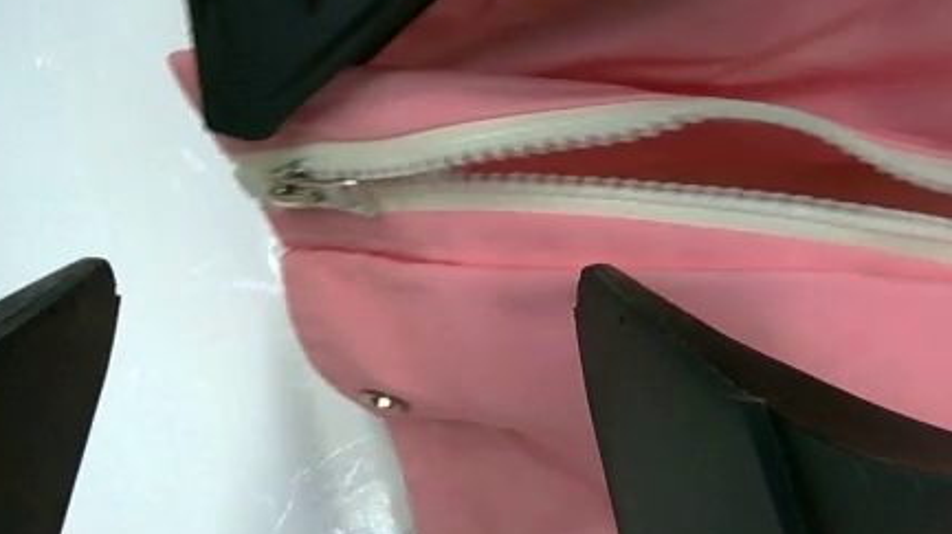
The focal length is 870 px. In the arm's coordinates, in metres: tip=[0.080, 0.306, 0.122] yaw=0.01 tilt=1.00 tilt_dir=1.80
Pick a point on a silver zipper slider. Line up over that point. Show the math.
Silver zipper slider: pixel (313, 183)
Going straight down, the gripper lands at: (406, 274)
Offset right in the picture: about -0.015 m
Offset up in the picture: about 0.019 m
Picture right, in the arm's axes = (cos(yaw), sin(yaw)) = (cos(0.01), sin(0.01)) = (1.000, 0.010)
Picture up, in the arm's axes = (-sin(yaw), cos(yaw)) = (-0.010, 1.000)
Move = offset right * picture right + offset up * picture up = -0.015 * (1.000, 0.010) + 0.019 * (-0.010, 1.000) = (-0.015, 0.019) m
Target = tip + move = (0.080, 0.306) + (-0.015, 0.019) = (0.065, 0.325) m
Distance to move = sqrt((-0.015)^2 + 0.019^2) = 0.024 m
Lined up already (within 0.02 m)? 0.024 >= 0.02, so no
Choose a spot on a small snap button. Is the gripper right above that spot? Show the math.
Small snap button: pixel (374, 401)
Going straight down, the gripper lands at: (406, 274)
Offset right in the picture: about -0.011 m
Offset up in the picture: about -0.030 m
Picture right, in the arm's axes = (cos(yaw), sin(yaw)) = (cos(0.01), sin(0.01)) = (1.000, 0.010)
Picture up, in the arm's axes = (-sin(yaw), cos(yaw)) = (-0.010, 1.000)
Move = offset right * picture right + offset up * picture up = -0.011 * (1.000, 0.010) + (-0.030) * (-0.010, 1.000) = (-0.011, -0.030) m
Target = tip + move = (0.080, 0.306) + (-0.011, -0.030) = (0.069, 0.276) m
Distance to move = sqrt((-0.011)^2 + (-0.030)^2) = 0.032 m
Lined up (within 0.02 m)? 0.032 >= 0.02, so no
